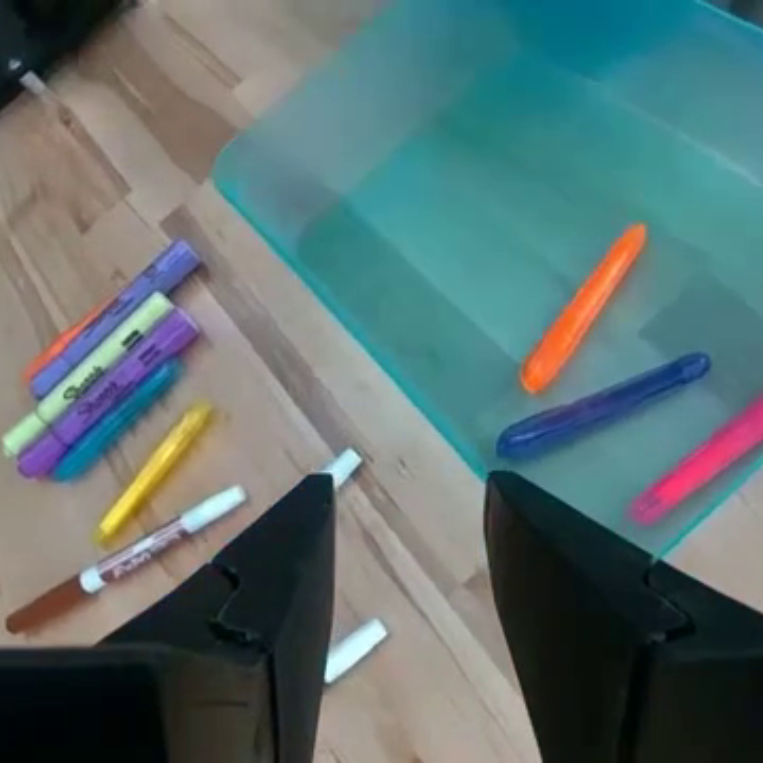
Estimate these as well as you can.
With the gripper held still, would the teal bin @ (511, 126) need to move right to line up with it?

No

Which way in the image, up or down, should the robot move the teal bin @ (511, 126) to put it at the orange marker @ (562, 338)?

Down

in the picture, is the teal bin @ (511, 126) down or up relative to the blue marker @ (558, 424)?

Up

